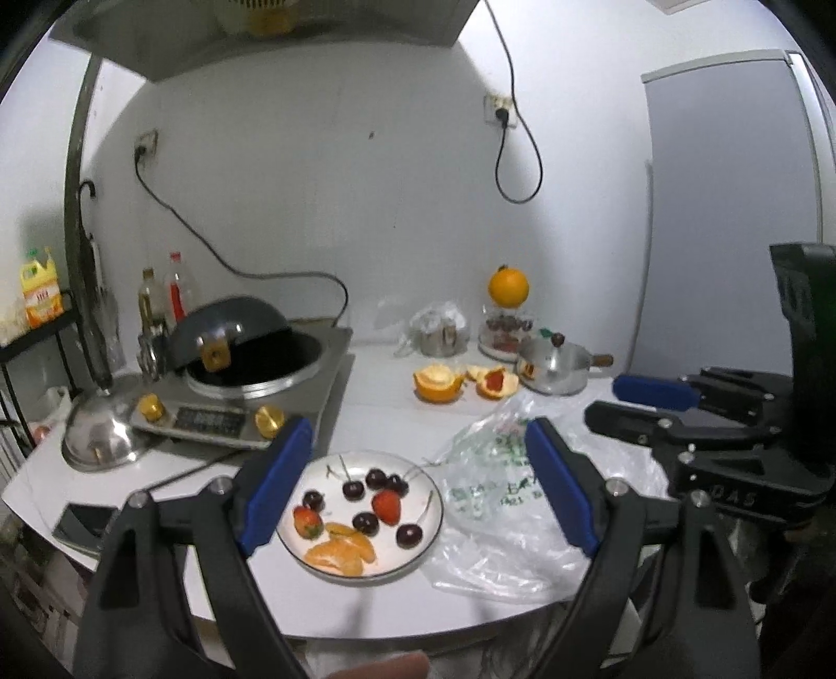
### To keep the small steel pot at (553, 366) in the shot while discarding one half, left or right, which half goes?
left

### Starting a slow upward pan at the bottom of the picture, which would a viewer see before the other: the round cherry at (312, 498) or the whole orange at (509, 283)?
the round cherry

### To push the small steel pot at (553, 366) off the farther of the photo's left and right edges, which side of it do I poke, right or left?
right

